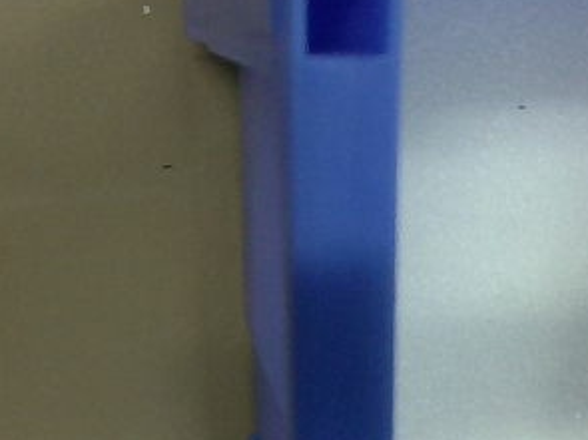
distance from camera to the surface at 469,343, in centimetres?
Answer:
approximately 23.4 cm
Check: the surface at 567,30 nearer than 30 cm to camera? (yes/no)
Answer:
yes
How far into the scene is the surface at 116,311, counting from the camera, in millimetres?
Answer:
approximately 246 mm
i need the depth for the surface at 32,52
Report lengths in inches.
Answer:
approximately 9.0 in
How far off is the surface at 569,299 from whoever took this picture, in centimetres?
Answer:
approximately 23.5 cm
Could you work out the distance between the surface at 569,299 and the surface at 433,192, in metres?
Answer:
approximately 0.047 m
